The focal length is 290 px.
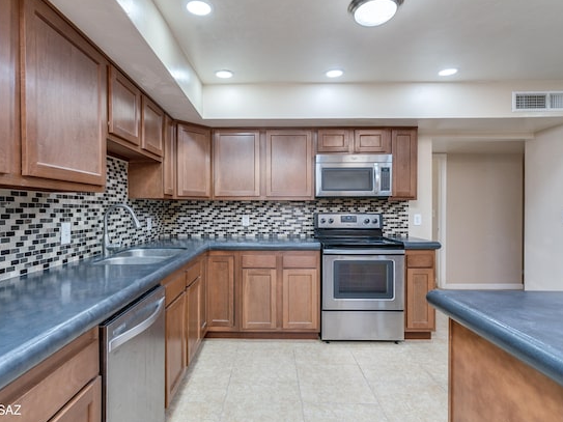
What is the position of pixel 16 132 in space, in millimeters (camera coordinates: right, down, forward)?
(-939, -279, 962)

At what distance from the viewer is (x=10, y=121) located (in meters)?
0.94

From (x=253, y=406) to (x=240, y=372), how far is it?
1.27 ft

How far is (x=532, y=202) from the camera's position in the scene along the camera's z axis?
11.4 feet

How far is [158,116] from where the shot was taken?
230cm

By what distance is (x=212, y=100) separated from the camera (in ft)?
8.89

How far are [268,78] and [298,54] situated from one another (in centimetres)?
47

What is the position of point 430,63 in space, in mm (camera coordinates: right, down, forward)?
(1216, -1211, 2468)

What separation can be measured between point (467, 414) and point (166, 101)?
251cm

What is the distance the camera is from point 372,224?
3.24m

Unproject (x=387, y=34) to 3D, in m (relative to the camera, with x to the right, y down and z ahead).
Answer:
(0.71, -1.21, 2.03)

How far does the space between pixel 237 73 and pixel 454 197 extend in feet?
12.3

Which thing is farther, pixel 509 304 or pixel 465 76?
pixel 465 76

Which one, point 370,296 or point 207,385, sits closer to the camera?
point 207,385

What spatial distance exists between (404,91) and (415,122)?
1.09 feet

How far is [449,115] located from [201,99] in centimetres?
233

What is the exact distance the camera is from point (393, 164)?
305 cm

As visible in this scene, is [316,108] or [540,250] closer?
[316,108]

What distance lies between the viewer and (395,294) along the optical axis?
2.76 meters

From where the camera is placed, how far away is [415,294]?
110 inches

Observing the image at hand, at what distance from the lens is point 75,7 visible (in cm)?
116

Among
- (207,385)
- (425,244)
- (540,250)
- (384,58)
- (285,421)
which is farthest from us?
(540,250)

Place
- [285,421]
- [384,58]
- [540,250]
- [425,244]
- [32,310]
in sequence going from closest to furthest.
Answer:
[32,310] < [285,421] < [384,58] < [425,244] < [540,250]
